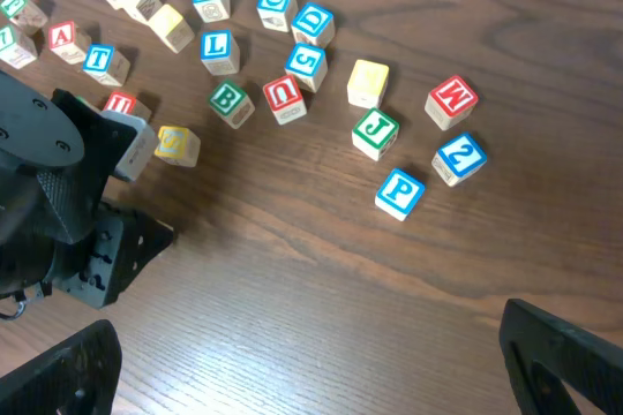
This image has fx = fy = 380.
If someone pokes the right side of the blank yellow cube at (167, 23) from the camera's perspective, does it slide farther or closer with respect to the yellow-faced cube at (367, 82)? Farther.
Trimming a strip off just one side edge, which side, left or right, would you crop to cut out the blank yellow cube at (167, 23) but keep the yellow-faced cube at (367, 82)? Left.
